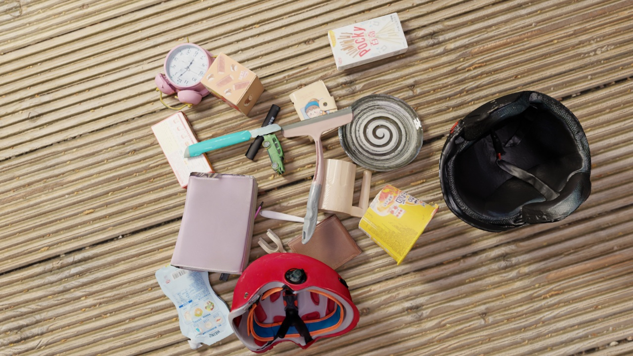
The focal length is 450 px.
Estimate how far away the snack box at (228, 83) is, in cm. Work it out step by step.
Edge pixels: (208, 67), (257, 99)
Actual size across the line of sight ≈ 12.5 cm
Size in pixels = sqrt((257 - 208)^2 + (99 - 67)^2) = 59 px
Distance = focal length * actual size / size in pixels = 450 * 12.5 / 59 = 95.3 cm
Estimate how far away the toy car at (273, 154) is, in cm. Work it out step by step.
Edge pixels: (266, 134), (283, 173)
Actual size across the line of sight ≈ 9.0 cm
Size in pixels = sqrt((283 - 266)^2 + (173 - 134)^2) = 43 px
Distance = focal length * actual size / size in pixels = 450 * 9.0 / 43 = 94.2 cm
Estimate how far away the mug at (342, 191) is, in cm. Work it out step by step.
Edge pixels: (349, 161), (342, 216)
Actual size across the line of sight ≈ 11.4 cm
Size in pixels = sqrt((349 - 342)^2 + (216 - 161)^2) = 55 px
Distance = focal length * actual size / size in pixels = 450 * 11.4 / 55 = 93.3 cm
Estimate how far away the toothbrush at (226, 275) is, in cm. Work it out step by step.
Edge pixels: (260, 202), (222, 281)
Actual size across the line of sight ≈ 18.7 cm
Size in pixels = sqrt((260 - 222)^2 + (281 - 202)^2) = 88 px
Distance = focal length * actual size / size in pixels = 450 * 18.7 / 88 = 95.6 cm
